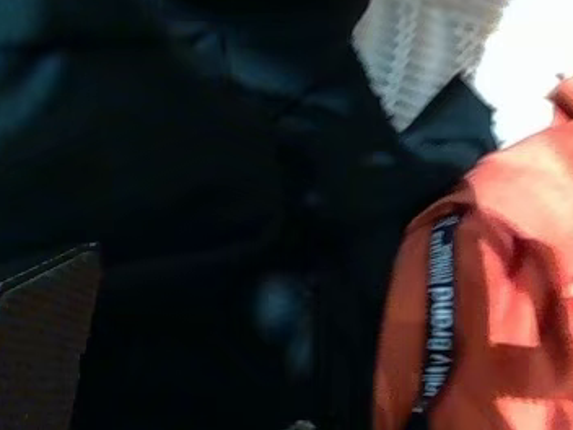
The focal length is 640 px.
The spot at pixel column 39, row 119 and the spot at pixel column 235, row 105: which of them is farther from the lens?
spot at pixel column 235, row 105
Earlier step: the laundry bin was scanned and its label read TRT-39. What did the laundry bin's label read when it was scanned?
The laundry bin's label read TRT-39.
What's the z-distance of the spot at pixel column 300, row 219 from the camera? Answer in cm. Number only.
19.9
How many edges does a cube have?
Twelve edges
Say which is more distant from the camera: the spot at pixel column 119, row 59 or the spot at pixel column 23, row 427.
spot at pixel column 119, row 59
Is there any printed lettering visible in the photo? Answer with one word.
Yes
Find the distance between the black garment located at column 191, row 140 and the camera. Answer in cm. Number only.
17.5
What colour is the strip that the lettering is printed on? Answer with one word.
Black
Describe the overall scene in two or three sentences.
Dark, crumpled fabric that looks like clothing fills most of the view. On the right is a brightly lit reddish-orange fabric item with a strip of lettering on it, and a pale textured surface shows at the top. A brownish patch is visible in the lower left corner.
